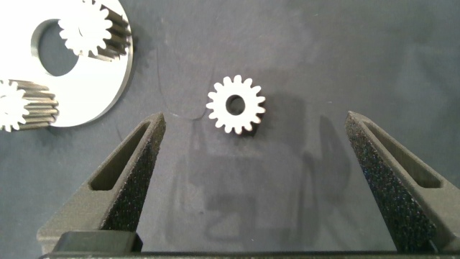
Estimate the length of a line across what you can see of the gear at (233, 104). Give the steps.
True size ≈ 3.8 cm
Edges: (213, 110), (265, 97)
Size in the image = √((265 − 213)² + (110 − 97)²) = 54 px
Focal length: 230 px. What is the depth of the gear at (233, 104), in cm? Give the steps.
Depth = focal length × true size ÷ size in the image = 230 × 3.8 ÷ 54 = 16.2 cm
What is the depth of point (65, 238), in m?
0.061
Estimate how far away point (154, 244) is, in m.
0.214
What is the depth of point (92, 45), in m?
0.167
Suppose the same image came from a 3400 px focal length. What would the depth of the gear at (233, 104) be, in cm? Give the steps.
Depth = focal length × true size ÷ size in the image = 3400 × 3.8 ÷ 54 = 239.3 cm
